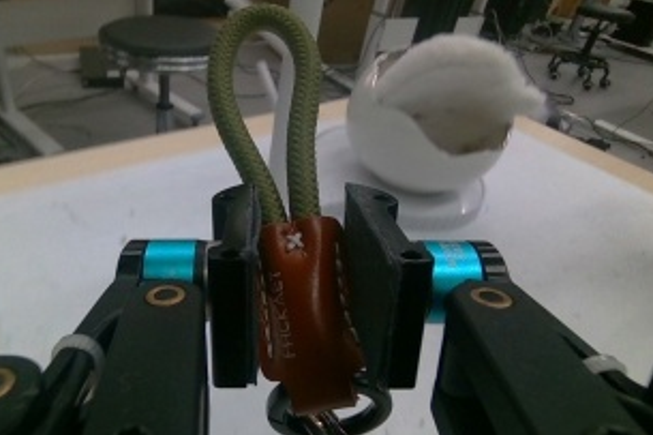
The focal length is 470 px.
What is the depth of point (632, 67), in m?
3.45
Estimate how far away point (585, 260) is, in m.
0.38
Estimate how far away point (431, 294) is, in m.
0.08
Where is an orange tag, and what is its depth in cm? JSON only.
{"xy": [311, 354], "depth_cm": 9.2}
